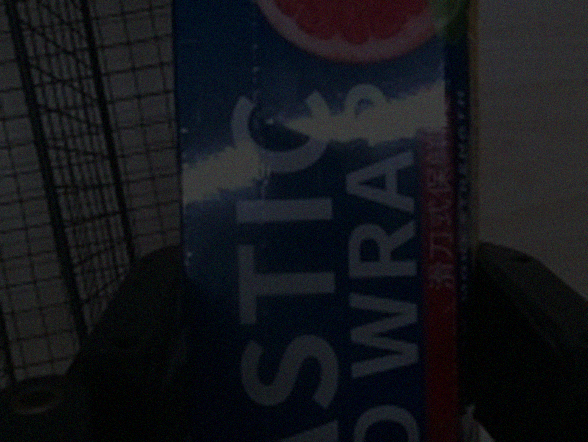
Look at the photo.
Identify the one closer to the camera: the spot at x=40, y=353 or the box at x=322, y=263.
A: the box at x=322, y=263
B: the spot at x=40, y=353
A

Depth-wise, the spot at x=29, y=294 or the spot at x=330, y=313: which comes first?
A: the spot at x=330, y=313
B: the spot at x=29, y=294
A

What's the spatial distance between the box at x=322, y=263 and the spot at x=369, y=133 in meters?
0.019 meters.

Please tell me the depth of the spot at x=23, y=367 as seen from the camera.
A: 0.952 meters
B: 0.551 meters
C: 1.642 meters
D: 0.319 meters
D

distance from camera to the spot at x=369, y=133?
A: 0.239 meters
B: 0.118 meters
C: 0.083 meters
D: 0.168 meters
C

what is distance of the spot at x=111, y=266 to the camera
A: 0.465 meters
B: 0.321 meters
B

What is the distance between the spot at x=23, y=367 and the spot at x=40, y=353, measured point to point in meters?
0.012 meters.

